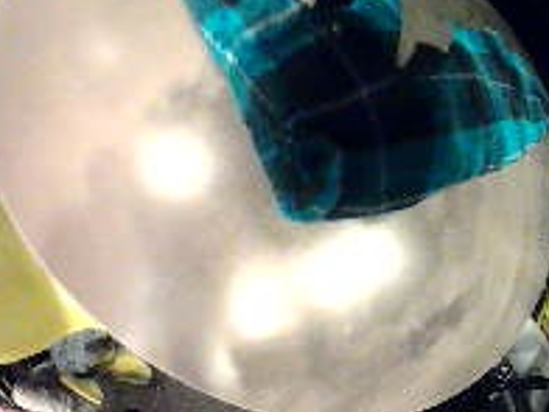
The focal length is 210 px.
Operator: From where this photo was taken, how far away is the point at (315, 278) in centimeters?
Robot: 10.0 centimeters
Operator: Could you estimate how far the point at (203, 208) is from the camera in centimeters?
Robot: 9.0 centimeters
Operator: Please report the distance between the lens and the point at (287, 256). I need it in centimeters.
Robot: 9.7 centimeters
Operator: Measure how far the point at (203, 208) and the point at (130, 180) are from each other. I need it in centimeters.
Robot: 3.9 centimeters
